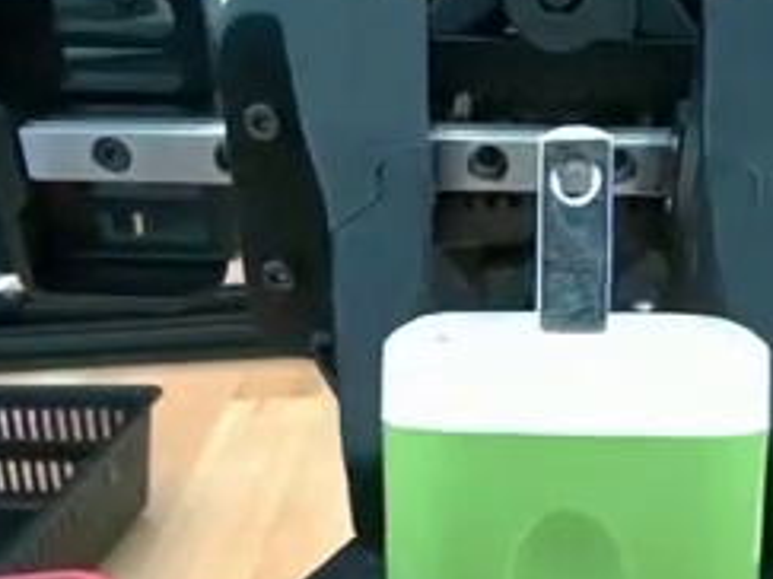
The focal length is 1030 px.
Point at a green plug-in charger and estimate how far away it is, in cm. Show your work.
Position in the image: (574, 440)
Edge pixels: (386, 555), (755, 555)
Size in pixels = 755 - 386 = 369 px
True size: about 3.1 cm
Distance = focal length * true size / size in pixels = 1030 * 3.1 / 369 = 8.7 cm
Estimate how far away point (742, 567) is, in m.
0.08
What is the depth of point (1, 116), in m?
0.16
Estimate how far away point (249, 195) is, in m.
0.16
